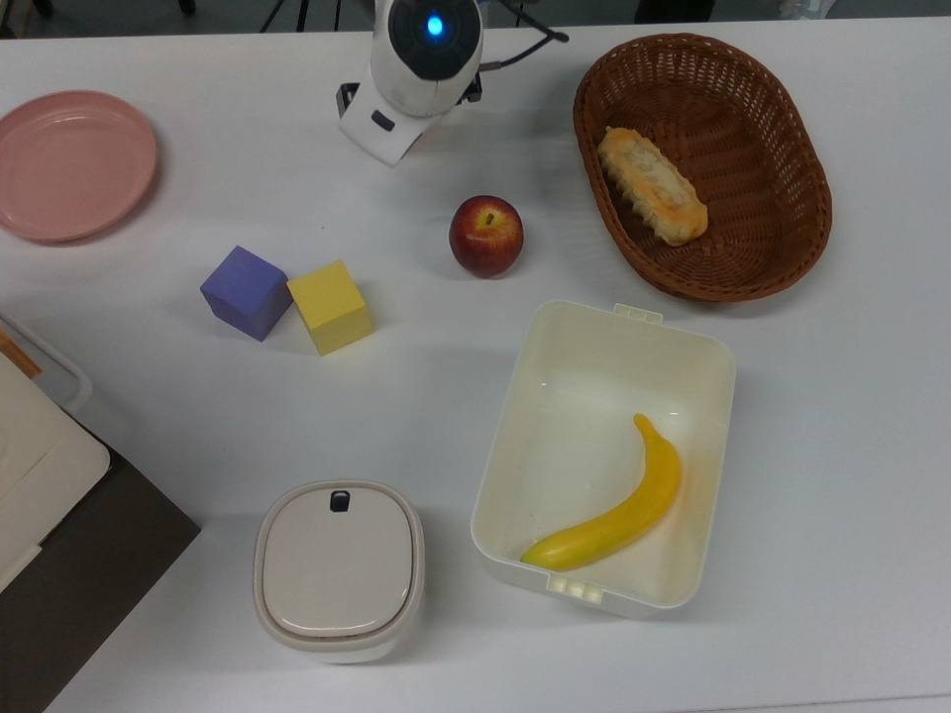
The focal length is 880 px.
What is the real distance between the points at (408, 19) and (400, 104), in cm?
12.9
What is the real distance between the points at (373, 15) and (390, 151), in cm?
13.0
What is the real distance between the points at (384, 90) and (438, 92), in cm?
9.3
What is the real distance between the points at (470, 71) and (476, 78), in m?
0.22
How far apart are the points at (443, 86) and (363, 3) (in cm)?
10.2
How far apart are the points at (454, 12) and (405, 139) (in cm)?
16.8
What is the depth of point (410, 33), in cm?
65.3
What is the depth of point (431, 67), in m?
0.67
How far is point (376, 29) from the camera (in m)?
0.68
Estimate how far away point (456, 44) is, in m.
0.66
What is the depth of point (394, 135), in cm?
80.1
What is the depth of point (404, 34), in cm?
65.3
